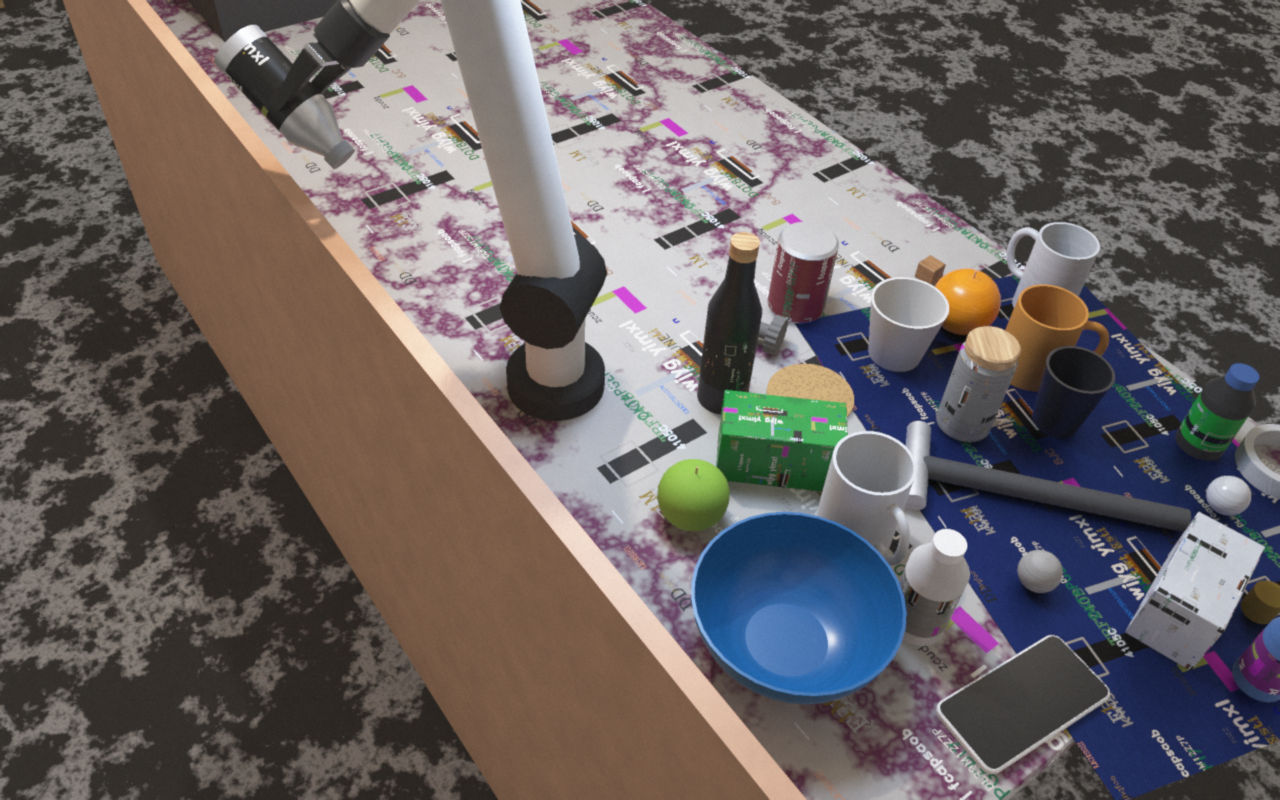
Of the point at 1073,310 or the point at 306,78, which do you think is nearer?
the point at 306,78

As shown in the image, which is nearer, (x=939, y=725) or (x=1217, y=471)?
(x=939, y=725)

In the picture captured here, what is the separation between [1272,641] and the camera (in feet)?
3.189

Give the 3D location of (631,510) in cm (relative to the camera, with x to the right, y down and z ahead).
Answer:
(-0.9, 11.8, 113.7)

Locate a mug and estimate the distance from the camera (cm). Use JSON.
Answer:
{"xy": [1053, 263], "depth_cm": 130.7}

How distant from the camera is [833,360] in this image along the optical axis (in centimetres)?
130.9

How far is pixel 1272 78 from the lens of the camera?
312.0cm

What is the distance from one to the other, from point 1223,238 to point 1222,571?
1844mm

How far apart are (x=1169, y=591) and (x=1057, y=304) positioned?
405 millimetres

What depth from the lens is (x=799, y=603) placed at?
1.060m

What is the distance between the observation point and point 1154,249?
2522mm

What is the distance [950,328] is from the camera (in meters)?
1.327

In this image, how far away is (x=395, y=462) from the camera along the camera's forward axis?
47.53 inches

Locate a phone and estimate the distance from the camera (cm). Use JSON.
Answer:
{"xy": [1022, 703], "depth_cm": 99.0}

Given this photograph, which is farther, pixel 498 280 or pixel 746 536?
pixel 498 280

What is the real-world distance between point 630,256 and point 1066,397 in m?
0.579

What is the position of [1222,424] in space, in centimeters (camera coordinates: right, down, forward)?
(64.6, 2.7, 118.1)

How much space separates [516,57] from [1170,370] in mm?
901

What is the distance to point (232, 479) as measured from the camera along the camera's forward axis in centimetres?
192.0
